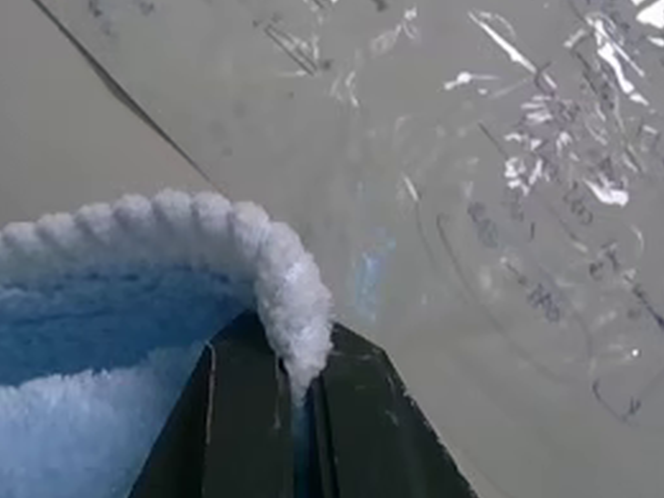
How far is the surface at (190, 338) away from the surface at (274, 338)? about 2.5 cm
What's the z-distance of the surface at (190, 338) from the camera? about 13.5 cm
What's the distance from my viewpoint to the surface at (274, 338)? about 11.4 cm
Tell me how far into the scene the surface at (205, 292) sits, measured from the camera. about 13.0 cm
How far from the camera would you say the surface at (85, 236) is? about 13.1 cm
How far is the surface at (159, 374) from where the picture was taken? about 13.1 cm
